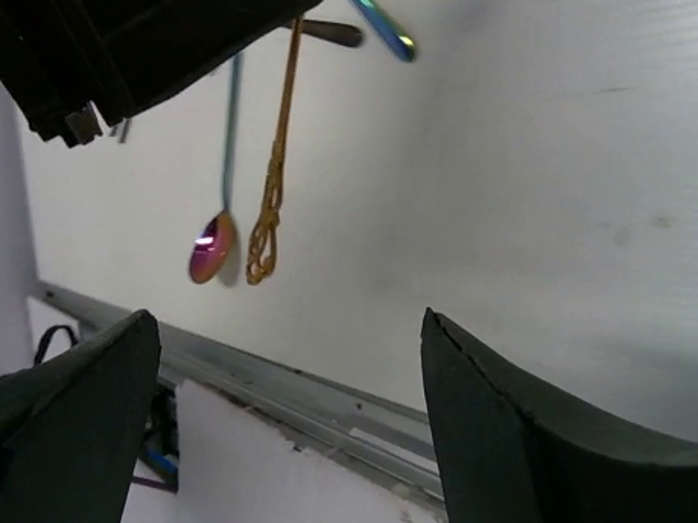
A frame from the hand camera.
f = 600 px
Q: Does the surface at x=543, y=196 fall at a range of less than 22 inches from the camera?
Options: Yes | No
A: Yes
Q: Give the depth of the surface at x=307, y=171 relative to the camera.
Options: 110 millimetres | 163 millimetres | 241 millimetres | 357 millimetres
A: 357 millimetres
